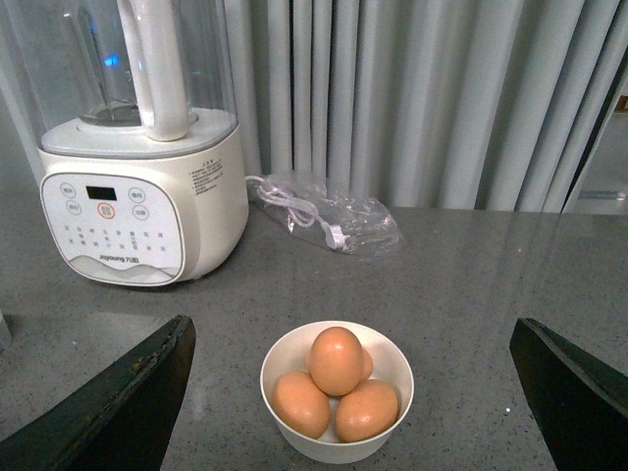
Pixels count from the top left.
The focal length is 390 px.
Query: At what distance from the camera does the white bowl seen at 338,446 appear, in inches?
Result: 10.2 in
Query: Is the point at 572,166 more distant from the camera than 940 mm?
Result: no
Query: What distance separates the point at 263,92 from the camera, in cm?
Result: 59.3 cm
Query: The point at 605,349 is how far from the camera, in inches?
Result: 15.5 in
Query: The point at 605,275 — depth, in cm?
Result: 50.9 cm
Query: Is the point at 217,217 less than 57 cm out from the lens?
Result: yes
